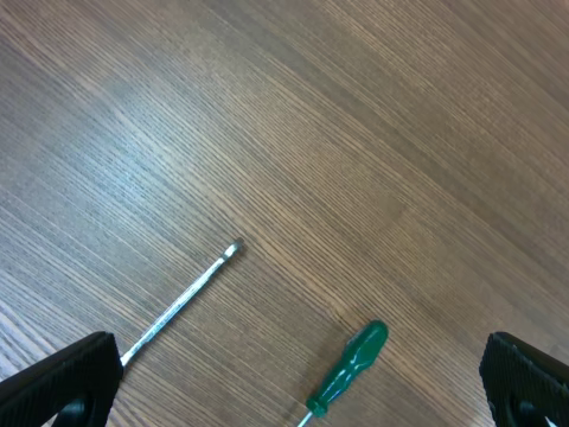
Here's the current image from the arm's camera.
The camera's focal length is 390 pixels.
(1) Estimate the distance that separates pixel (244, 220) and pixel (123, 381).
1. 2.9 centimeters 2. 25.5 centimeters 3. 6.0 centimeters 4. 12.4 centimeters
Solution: 4
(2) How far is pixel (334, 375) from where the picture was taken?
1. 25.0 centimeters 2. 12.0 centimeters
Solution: 1
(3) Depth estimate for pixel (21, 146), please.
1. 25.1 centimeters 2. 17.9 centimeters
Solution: 1
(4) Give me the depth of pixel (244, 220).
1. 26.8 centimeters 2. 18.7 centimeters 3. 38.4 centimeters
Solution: 1
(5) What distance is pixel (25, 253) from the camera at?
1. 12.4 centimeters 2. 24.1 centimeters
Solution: 2
